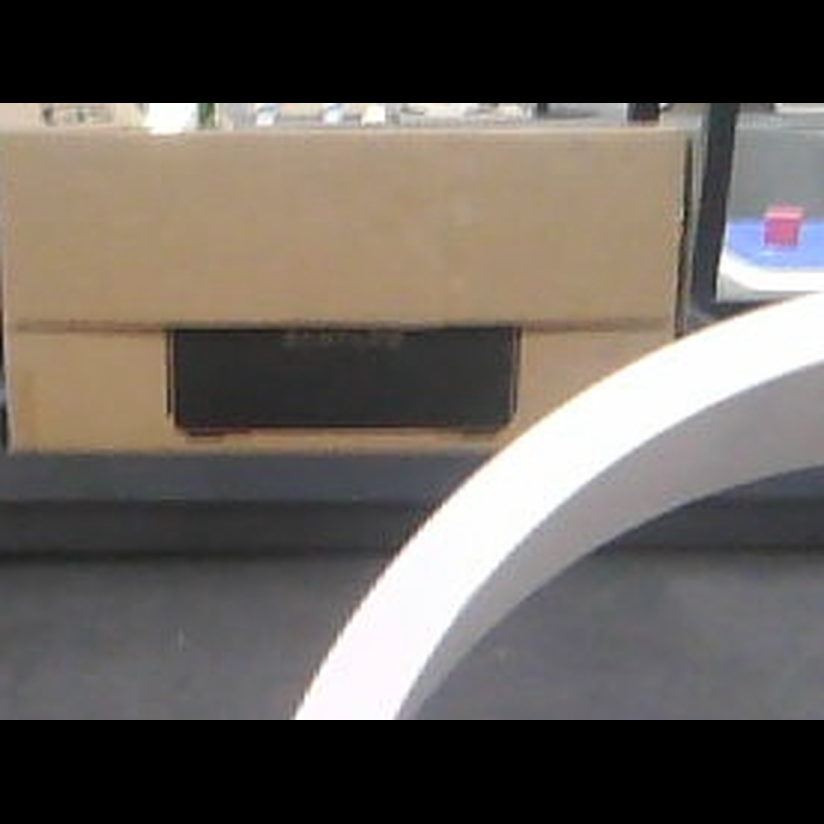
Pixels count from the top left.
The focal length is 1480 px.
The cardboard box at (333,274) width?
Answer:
21.2 cm.
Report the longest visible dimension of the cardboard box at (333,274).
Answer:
45.5 cm.
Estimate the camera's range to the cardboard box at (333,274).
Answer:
99.6 cm.
